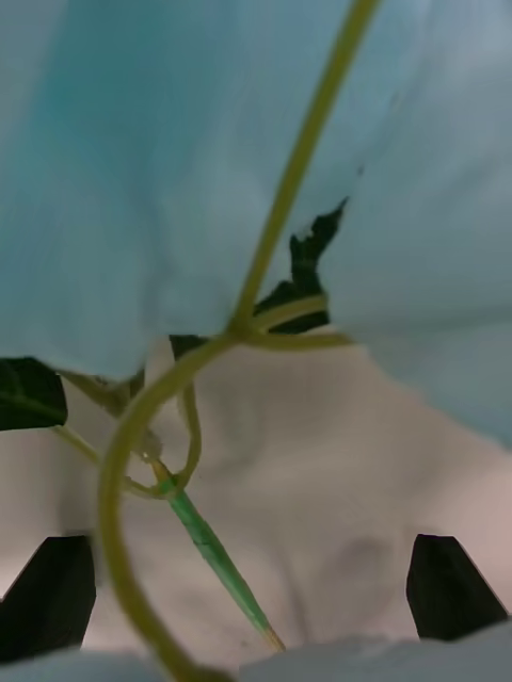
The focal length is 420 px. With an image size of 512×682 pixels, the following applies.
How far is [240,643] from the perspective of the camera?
0.115 meters

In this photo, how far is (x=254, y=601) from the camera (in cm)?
11.3

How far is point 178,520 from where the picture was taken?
109 mm

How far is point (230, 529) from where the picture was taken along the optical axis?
0.110 meters

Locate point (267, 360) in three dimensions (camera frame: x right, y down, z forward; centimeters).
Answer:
(0.3, 0.5, 10.5)

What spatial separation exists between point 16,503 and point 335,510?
82 millimetres

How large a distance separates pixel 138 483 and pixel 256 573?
0.041 metres

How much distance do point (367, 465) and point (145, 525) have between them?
0.198 feet

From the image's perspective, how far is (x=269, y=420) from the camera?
0.107 metres

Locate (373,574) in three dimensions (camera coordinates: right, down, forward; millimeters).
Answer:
(33, 65, 115)

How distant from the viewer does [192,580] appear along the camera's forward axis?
4.39 inches

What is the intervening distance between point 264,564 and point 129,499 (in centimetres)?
4.0

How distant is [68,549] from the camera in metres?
0.102

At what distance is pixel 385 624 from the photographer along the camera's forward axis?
0.117 m

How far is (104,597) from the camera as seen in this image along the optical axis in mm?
112

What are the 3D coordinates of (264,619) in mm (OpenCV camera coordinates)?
(3, 77, 114)

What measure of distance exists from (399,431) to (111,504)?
7.7cm

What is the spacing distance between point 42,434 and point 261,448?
5.5cm
